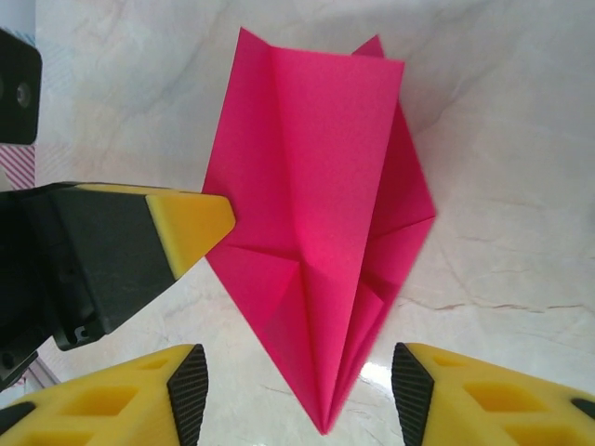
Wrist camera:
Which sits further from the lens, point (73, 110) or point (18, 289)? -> point (73, 110)
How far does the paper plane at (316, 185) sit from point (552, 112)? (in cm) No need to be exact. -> ~9 cm
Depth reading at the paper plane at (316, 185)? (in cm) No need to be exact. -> ~15 cm
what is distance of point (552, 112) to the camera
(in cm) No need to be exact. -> ~13 cm
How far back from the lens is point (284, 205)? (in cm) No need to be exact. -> ~17 cm
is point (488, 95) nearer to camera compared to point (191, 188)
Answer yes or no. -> yes
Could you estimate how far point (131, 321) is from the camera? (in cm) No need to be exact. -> ~36 cm
